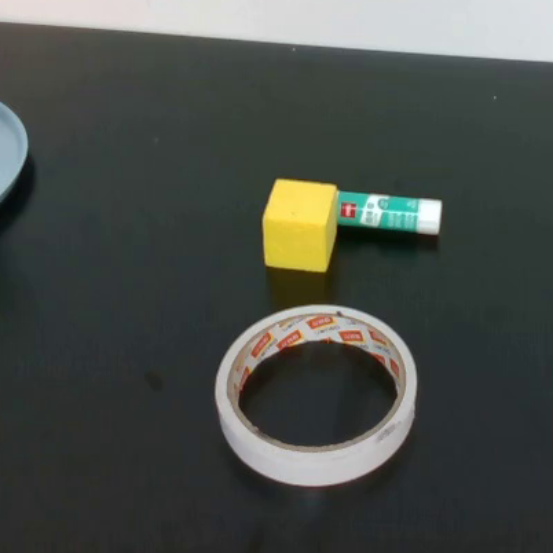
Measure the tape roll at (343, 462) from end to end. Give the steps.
Real size ≈ 9.5 cm
Edge pixels: (215, 396), (414, 396)
Size in pixels = 414 - 215 = 199 px
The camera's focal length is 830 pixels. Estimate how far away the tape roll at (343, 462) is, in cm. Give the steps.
Depth = focal length * real size / size in pixels = 830 * 9.5 / 199 = 39.6 cm
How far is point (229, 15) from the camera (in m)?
0.718
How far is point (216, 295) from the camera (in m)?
0.475
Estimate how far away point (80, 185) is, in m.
0.542
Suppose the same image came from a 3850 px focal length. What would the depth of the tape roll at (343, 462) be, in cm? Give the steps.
Depth = focal length * real size / size in pixels = 3850 * 9.5 / 199 = 183.8 cm
